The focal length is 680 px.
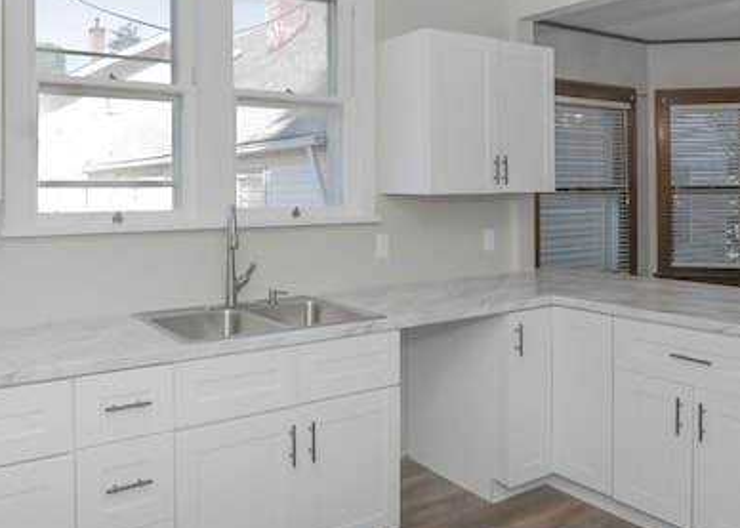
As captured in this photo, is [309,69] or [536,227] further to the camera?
[536,227]

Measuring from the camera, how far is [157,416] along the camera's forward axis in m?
2.06

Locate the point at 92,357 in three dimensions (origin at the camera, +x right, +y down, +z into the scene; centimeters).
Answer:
(-82, 27, 195)

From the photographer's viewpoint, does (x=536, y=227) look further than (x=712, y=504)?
Yes

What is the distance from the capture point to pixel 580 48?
4.91 meters

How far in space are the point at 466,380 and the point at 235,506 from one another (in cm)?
137

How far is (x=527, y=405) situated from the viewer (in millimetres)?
3156

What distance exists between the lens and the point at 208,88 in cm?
280

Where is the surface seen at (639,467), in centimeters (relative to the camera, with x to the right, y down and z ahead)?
(106, 81, 292)

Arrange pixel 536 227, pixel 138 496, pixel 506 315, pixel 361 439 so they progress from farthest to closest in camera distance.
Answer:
pixel 536 227 → pixel 506 315 → pixel 361 439 → pixel 138 496

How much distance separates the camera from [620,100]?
518cm

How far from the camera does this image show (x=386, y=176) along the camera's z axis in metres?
3.38

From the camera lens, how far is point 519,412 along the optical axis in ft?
10.3

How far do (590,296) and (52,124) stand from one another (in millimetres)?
2387

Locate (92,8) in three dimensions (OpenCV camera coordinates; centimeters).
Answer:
(-111, -102, 258)

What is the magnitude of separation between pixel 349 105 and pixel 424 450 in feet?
5.77

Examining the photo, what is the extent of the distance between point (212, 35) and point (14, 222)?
3.66ft

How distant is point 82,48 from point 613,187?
3903 mm

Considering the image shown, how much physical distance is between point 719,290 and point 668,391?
0.78m

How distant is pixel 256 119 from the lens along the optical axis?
10.1 feet

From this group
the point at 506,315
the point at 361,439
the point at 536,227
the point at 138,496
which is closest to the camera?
the point at 138,496

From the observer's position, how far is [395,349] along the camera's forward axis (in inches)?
103

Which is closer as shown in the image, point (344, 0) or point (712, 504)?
point (712, 504)
